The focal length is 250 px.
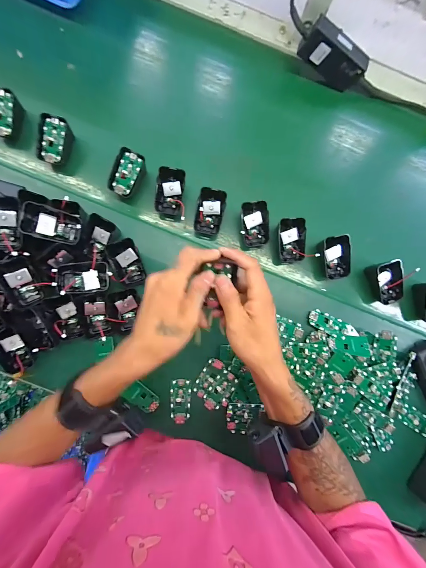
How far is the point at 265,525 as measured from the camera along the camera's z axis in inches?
9.86

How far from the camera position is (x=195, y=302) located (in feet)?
0.88

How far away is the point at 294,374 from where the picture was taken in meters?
0.39

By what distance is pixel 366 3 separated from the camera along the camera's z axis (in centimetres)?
50.8

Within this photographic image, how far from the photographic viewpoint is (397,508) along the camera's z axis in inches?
16.62

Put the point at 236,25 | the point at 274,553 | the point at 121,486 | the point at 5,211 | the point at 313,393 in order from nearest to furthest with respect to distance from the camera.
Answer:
the point at 274,553, the point at 121,486, the point at 5,211, the point at 313,393, the point at 236,25

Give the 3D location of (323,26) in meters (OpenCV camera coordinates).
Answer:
(0.174, -0.405, 0.393)

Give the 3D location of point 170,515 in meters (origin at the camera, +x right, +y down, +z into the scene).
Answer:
(-0.040, 0.215, 0.233)

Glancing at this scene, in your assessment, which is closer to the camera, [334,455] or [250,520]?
[250,520]

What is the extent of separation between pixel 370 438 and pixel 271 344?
0.968 ft

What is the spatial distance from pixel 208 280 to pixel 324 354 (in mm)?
235

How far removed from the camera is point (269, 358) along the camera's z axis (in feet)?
0.88

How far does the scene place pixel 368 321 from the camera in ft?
1.41

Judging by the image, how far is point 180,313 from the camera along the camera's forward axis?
0.830ft

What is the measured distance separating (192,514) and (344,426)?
276mm

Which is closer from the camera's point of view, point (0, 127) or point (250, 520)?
point (250, 520)

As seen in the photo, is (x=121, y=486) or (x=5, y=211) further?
(x=5, y=211)

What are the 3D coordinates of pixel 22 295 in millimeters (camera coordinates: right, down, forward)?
(-275, 17, 360)

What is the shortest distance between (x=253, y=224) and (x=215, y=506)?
36.4cm

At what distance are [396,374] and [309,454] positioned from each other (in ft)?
0.65

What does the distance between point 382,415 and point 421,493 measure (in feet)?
0.43

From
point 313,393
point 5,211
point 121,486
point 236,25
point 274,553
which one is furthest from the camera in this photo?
point 236,25

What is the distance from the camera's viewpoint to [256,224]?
0.41 meters
